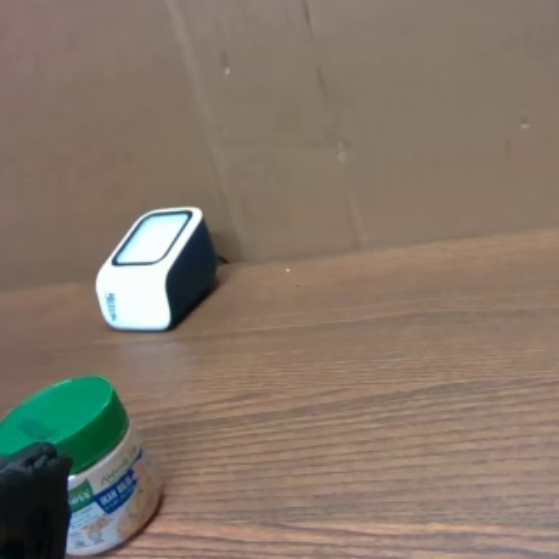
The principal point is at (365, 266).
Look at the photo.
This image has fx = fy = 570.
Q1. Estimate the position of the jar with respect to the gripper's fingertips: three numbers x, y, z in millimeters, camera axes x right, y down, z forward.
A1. (-162, 49, 218)

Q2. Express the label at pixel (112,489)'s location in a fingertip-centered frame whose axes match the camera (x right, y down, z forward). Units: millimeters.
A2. (-142, 91, 223)

